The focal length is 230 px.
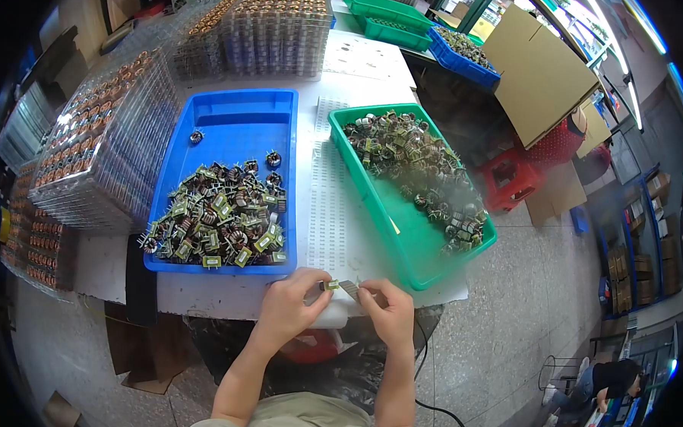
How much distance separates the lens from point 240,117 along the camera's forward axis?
1.511 ft

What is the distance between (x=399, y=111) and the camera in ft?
1.648

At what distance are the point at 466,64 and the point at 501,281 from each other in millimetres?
1411

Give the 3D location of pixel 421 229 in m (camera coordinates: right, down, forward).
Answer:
(0.160, 0.030, 0.444)

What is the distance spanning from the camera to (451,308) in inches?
45.98

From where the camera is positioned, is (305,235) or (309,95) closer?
(305,235)

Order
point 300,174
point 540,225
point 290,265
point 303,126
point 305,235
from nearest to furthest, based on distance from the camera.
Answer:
1. point 290,265
2. point 305,235
3. point 300,174
4. point 303,126
5. point 540,225

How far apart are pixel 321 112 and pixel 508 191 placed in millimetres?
1650

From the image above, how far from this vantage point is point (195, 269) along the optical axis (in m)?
0.276

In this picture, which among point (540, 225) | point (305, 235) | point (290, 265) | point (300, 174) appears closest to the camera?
point (290, 265)

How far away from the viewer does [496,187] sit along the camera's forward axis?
1.475m

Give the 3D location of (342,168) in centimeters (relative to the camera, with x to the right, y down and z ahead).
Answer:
(0.2, -9.0, 46.0)

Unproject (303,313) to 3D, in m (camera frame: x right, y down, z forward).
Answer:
(-0.052, 0.134, 0.290)

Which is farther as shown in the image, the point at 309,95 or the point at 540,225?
the point at 540,225

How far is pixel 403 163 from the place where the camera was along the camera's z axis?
45.6 centimetres

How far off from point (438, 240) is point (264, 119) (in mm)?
451

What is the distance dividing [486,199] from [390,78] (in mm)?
1348

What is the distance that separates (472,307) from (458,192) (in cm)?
114.6

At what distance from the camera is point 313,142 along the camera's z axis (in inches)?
18.63

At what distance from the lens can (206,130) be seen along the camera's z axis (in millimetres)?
422

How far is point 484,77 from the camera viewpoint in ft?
2.626

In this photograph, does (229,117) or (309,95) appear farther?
(309,95)

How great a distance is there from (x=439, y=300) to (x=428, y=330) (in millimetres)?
193
